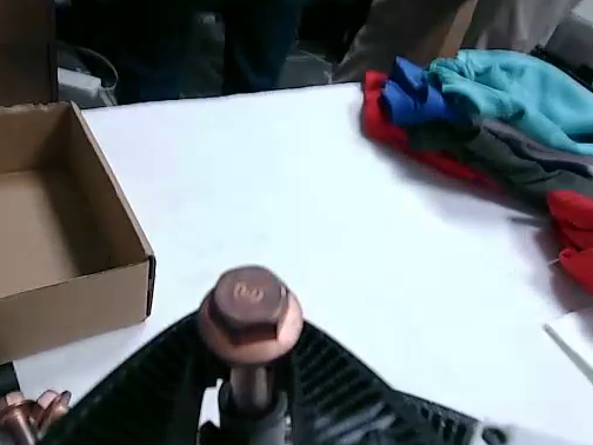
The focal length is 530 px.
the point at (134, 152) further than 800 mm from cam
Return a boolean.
false
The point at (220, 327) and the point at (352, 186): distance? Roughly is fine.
356 mm
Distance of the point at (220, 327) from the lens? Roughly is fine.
113 mm
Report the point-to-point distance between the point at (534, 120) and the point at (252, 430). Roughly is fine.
393 mm
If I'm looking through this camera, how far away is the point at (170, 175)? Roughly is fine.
413 mm
